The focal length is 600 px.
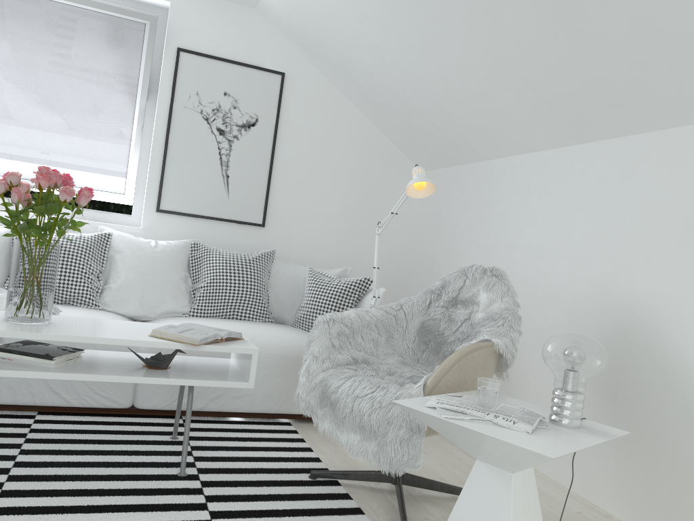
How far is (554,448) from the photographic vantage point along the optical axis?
1522 millimetres

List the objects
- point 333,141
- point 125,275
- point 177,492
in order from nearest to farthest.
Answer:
point 177,492, point 125,275, point 333,141

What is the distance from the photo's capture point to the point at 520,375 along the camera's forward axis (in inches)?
125

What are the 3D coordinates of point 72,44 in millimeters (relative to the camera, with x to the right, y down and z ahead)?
(-1700, -1335, 3718)

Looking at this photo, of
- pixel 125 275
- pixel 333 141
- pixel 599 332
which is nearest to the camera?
pixel 599 332

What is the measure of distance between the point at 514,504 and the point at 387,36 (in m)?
2.50

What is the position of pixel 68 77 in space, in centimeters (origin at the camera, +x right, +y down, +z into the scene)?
(-177, -116, 382)

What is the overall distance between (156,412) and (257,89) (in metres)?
2.24

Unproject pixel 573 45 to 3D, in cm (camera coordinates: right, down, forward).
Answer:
(92, -87, 243)

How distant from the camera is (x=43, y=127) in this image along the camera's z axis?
3.94 metres

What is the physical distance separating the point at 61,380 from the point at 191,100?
200 cm

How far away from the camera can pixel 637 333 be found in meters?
2.51

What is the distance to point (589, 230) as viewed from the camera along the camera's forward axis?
2.84 metres

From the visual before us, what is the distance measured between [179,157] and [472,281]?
7.21 ft

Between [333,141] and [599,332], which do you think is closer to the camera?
[599,332]

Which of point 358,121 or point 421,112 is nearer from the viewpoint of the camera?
point 421,112

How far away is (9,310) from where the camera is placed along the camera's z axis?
2.25 m

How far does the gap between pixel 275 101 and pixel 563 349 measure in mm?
2969

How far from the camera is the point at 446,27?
113 inches

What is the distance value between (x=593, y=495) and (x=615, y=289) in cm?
90

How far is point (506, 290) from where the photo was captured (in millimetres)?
2611

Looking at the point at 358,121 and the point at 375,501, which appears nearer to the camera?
the point at 375,501

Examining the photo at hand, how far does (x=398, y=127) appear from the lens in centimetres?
418
